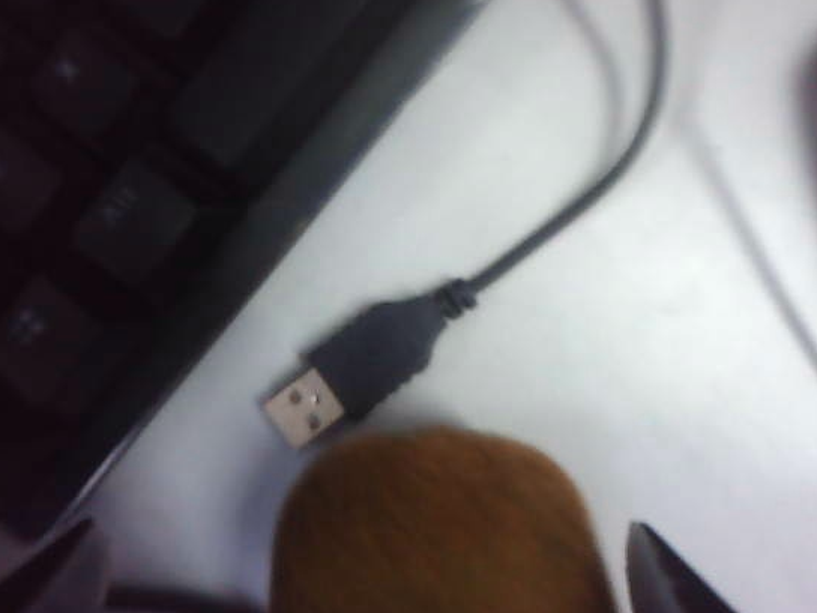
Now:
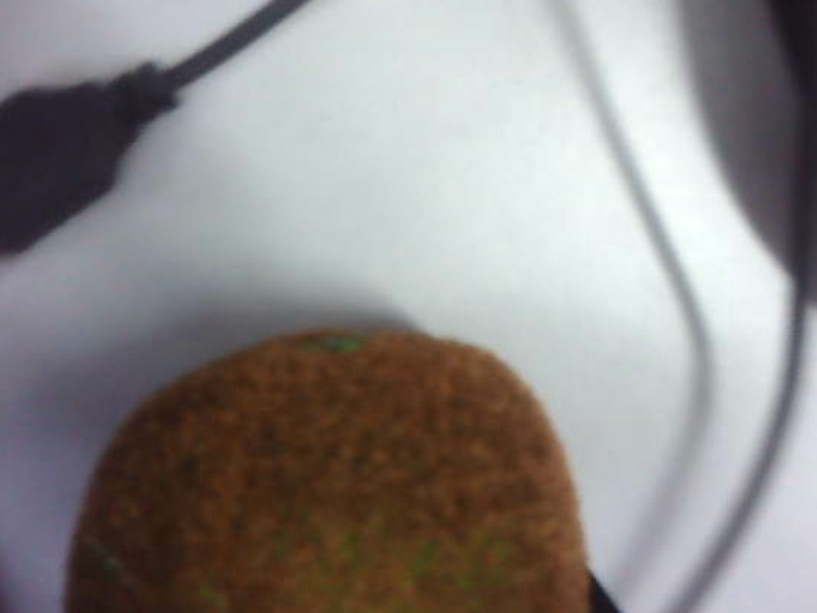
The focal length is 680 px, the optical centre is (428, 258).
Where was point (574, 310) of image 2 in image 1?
[772, 446]
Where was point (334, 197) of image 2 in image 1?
[581, 365]
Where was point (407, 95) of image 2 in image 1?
[632, 289]
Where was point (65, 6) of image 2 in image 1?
[399, 245]
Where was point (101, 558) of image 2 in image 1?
on the gripper
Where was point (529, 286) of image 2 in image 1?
[734, 428]
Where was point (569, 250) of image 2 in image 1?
[764, 398]
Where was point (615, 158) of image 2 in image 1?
[791, 327]
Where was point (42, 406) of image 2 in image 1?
hidden
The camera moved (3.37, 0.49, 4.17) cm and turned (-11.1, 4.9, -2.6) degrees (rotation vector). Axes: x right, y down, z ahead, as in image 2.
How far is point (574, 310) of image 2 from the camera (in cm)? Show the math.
Match in image 1: (772, 446)
Lens distortion: small
Without the rotation = (772, 446) rotated by (11.1, -4.9, 2.6) degrees = (686, 318)
Disparity in x = 686 - 574 = 112 px
Pixels from centre = 686 - 428 = 258 px
Depth = (focal length · move right - pixels from centre · move ahead) / disparity = (680 · 3.37 - 258 · 4.17) / 112 = (2291.6 - 1075.86) / 112 = 1215.74 / 112 = 10.9 cm
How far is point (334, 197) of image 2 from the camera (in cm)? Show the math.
Match in image 1: (581, 365)
Lens distortion: small
Without the rotation = (581, 365) rotated by (11.1, -4.9, 2.6) degrees = (517, 237)
Disparity in x = 517 - 334 = 183 px
Pixels from centre = 517 - 428 = 89 px
Depth = (focal length · move right - pixels from centre · move ahead) / disparity = (680 · 3.37 - 89 · 4.17) / 183 = (2291.6 - 371.13) / 183 = 1920.47 / 183 = 10.5 cm
